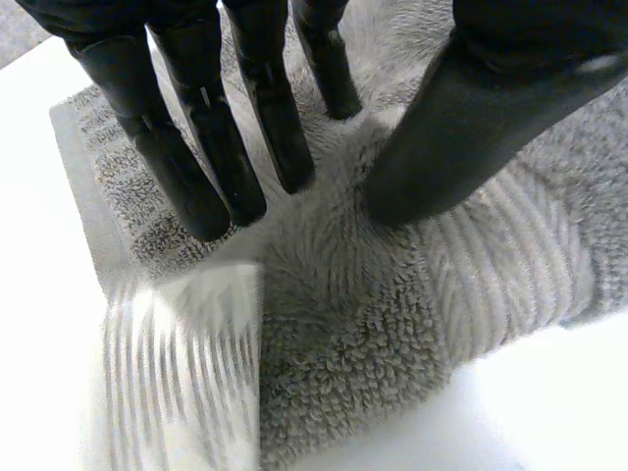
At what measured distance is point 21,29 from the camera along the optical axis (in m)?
0.45

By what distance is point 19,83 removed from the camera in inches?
15.74
